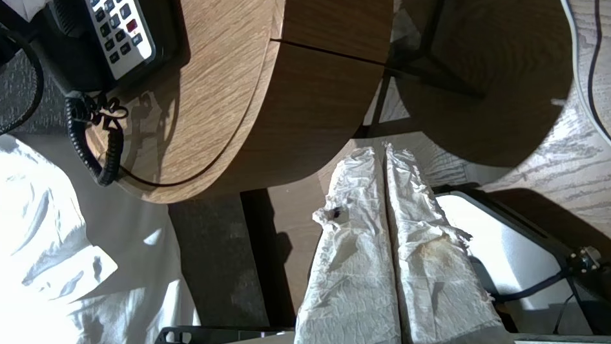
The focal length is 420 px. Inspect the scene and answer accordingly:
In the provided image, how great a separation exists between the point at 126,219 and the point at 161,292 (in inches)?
6.59

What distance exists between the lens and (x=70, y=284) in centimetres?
73.2

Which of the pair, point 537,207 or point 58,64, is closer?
point 58,64

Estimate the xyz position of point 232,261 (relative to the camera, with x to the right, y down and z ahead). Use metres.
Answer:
(-0.181, 0.224, 1.050)

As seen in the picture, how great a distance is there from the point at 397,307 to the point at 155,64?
0.379 metres

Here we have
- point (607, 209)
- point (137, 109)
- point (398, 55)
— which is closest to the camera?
point (137, 109)

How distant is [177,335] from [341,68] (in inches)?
21.56

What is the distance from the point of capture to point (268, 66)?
32.2 centimetres

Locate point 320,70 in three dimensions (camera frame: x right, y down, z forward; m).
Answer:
(0.014, -0.087, 0.360)

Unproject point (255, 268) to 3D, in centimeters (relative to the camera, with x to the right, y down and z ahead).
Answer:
(-12.9, 25.2, 109.6)

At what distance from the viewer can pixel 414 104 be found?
926 millimetres

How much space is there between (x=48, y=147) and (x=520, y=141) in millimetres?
892

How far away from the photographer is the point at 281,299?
1142 millimetres

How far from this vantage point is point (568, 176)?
72.8 cm

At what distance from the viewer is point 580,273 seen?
1.719ft

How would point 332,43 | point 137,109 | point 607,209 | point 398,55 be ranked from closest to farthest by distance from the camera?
point 332,43
point 137,109
point 607,209
point 398,55

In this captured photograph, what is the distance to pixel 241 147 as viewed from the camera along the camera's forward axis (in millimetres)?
357

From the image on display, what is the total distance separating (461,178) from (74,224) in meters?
0.763

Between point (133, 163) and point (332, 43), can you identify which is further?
point (133, 163)

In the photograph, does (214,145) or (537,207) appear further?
(537,207)

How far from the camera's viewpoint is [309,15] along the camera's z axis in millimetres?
324

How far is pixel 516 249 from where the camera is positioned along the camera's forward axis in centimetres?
55.9

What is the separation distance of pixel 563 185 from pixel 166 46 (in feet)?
2.347
